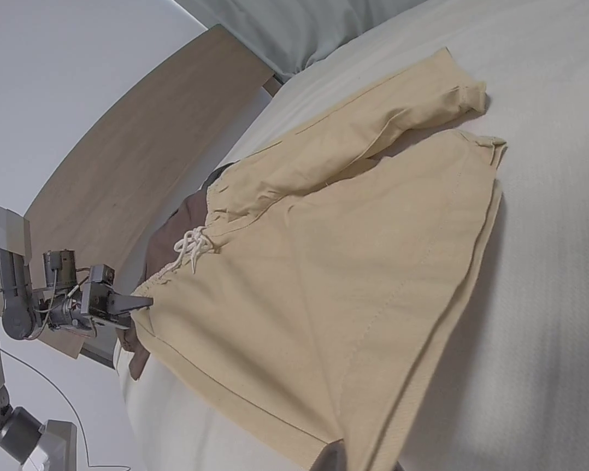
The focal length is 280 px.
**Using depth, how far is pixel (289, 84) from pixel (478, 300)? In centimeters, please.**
About 136 centimeters.

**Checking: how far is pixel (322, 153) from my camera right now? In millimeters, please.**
About 282 millimeters.

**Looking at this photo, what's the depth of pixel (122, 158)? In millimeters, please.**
About 1007 millimeters.

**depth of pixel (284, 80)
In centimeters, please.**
About 143 centimeters.

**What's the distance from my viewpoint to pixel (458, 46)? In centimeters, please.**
About 33 centimeters.

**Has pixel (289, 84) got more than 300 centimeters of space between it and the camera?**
No.

